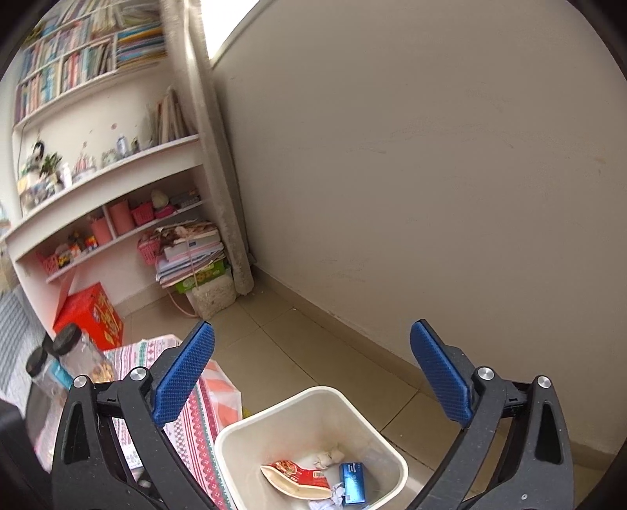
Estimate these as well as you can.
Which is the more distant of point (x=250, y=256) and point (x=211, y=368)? Point (x=250, y=256) is further away.
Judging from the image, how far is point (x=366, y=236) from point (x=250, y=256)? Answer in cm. Looks like 71.2 cm.
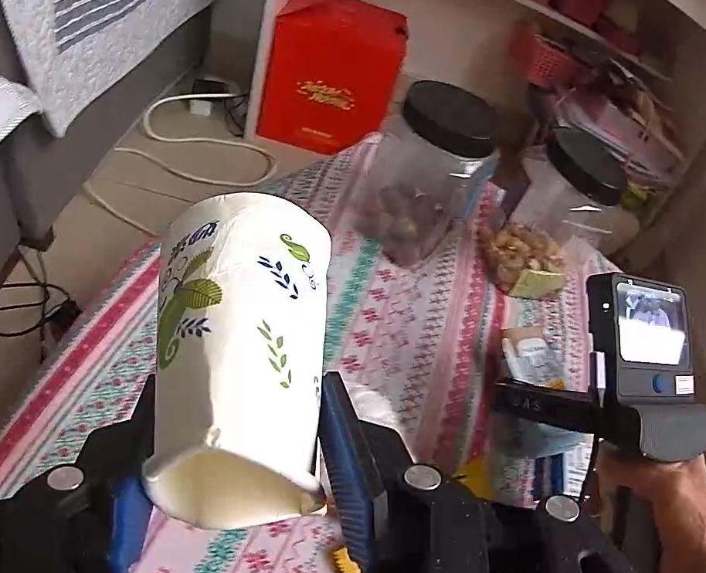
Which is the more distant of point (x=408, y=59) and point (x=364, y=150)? Point (x=408, y=59) is further away.
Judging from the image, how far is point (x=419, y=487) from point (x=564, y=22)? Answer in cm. Looks like 120.3 cm.
